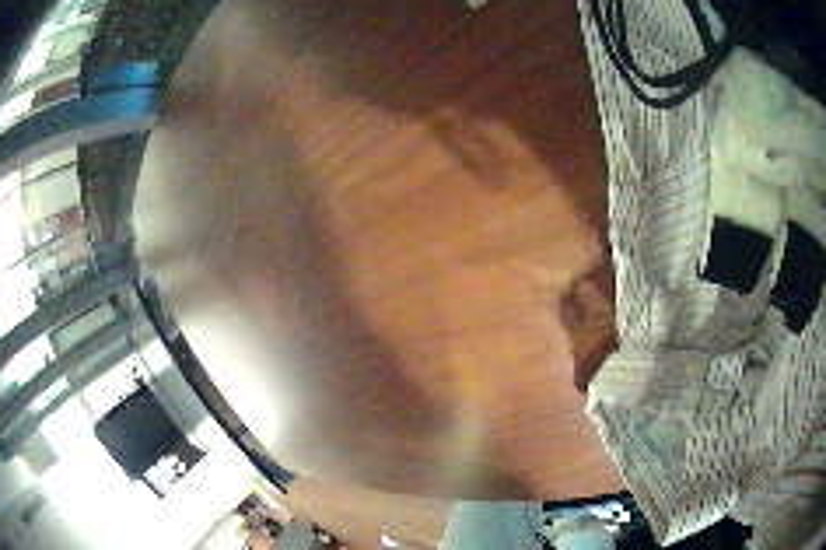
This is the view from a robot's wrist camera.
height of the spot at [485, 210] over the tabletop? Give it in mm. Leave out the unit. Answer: 0
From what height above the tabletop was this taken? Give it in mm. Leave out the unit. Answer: 146
